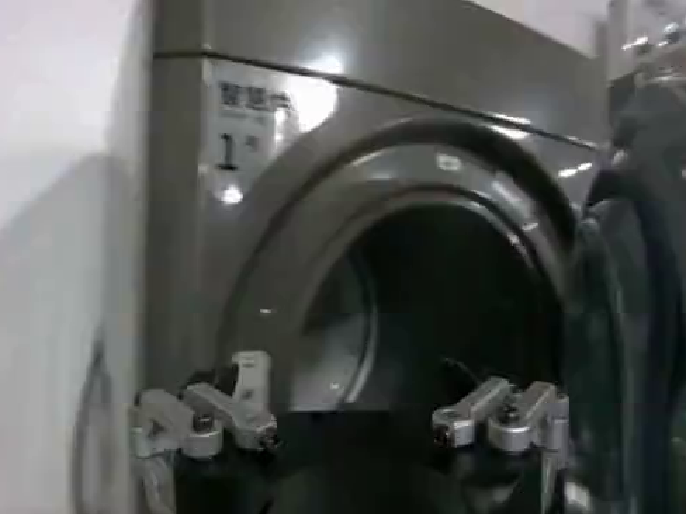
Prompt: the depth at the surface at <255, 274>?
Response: 0.427 m

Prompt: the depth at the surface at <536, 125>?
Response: 0.631 m

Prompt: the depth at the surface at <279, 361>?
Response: 0.436 m

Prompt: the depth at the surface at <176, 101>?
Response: 0.409 m

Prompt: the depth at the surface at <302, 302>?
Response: 0.451 m

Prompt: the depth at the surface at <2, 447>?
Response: 0.941 m

